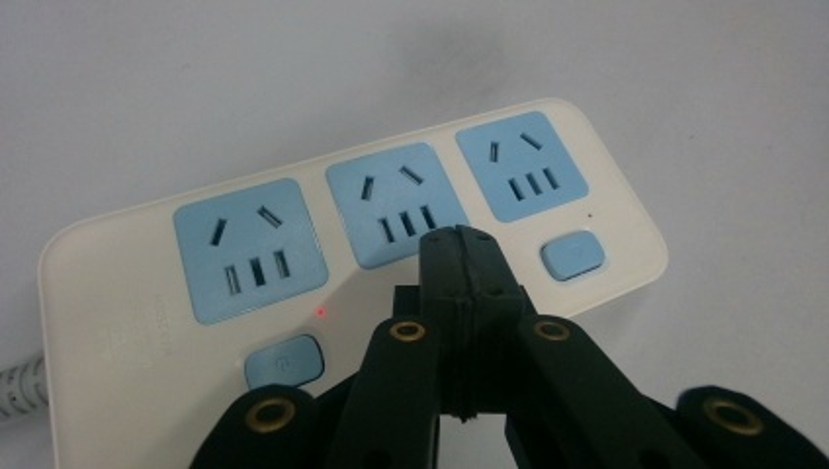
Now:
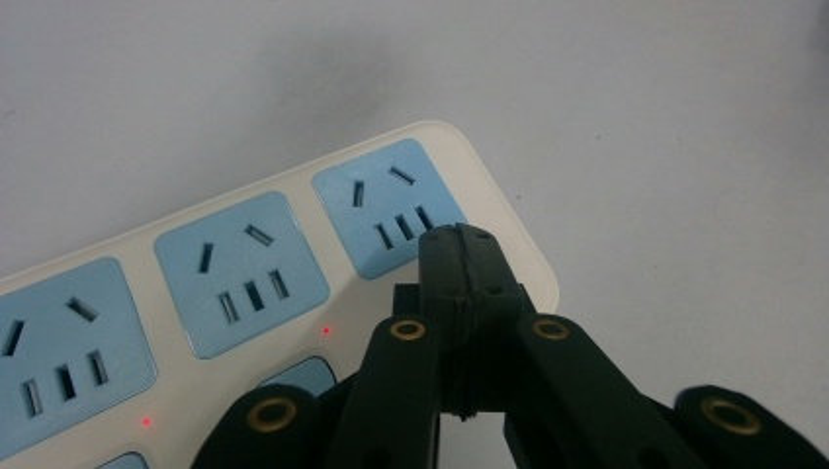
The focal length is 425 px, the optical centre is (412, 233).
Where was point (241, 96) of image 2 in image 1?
[374, 69]
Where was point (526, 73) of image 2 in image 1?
[626, 73]
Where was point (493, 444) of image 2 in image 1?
hidden
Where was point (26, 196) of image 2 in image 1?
[198, 134]
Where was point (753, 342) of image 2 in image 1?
out of view
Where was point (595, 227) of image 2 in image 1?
[687, 215]
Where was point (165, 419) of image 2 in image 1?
[336, 311]
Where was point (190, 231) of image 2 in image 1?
[355, 166]
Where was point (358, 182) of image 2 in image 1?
[494, 143]
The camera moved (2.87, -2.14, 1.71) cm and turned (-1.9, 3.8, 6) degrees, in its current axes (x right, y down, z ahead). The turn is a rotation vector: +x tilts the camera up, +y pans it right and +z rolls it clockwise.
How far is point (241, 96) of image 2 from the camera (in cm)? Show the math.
Match in image 1: (374, 69)
Lens distortion: small
Corrected for the turn = (374, 69) rotated by (1.9, -3.8, -6) degrees = (327, 57)
Disparity in x = 327 − 241 = 86 px
Pixels from centre = 327 − 412 = -85 px
Depth = (focal length × move right − pixels from centre × move ahead) / disparity = (425 × 2.87 − (-85) × 1.71) / 86 = (1219.75 − (-145.35)) / 86 = 1365.1 / 86 = 15.9 cm
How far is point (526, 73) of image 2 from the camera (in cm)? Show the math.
Match in image 1: (626, 73)
Lens distortion: small
Corrected for the turn = (626, 73) rotated by (1.9, -3.8, -6) degrees = (576, 42)
Disparity in x = 576 − 526 = 50 px
Pixels from centre = 576 − 412 = 164 px
Depth = (focal length × move right − pixels from centre × move ahead) / disparity = (425 × 2.87 − 164 × 1.71) / 50 = (1219.75 − 280.44) / 50 = 939.31 / 50 = 18.8 cm
